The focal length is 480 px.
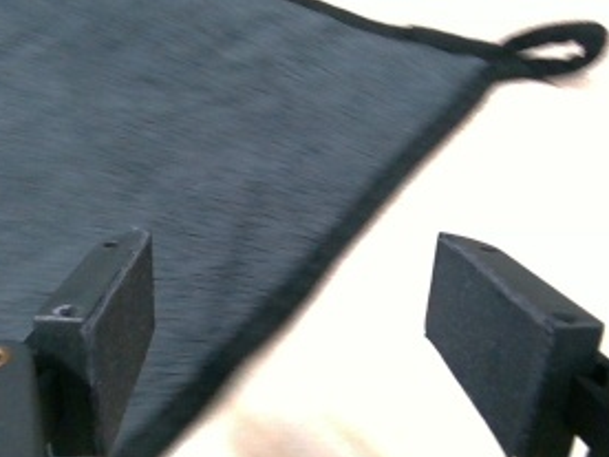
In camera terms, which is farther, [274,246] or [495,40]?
[495,40]

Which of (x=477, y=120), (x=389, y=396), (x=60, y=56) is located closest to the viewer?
(x=389, y=396)

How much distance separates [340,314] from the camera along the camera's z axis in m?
0.15

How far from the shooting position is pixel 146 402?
0.13 meters

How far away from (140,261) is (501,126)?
0.17m

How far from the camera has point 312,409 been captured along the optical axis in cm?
13.3

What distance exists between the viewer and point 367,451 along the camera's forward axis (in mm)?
127

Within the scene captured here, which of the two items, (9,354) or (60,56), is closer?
(9,354)

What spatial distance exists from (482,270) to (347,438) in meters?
0.07

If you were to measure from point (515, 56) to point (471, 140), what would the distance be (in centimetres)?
5.2

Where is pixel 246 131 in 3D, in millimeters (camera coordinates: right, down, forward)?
(-24, -40, 195)

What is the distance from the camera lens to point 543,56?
0.22m

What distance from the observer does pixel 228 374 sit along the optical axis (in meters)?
0.14

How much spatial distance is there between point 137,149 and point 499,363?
156 millimetres

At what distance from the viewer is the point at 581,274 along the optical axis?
0.534ft

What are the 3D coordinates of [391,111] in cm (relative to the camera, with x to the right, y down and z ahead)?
(3.5, -4.8, 20.3)

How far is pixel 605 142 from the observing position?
199mm
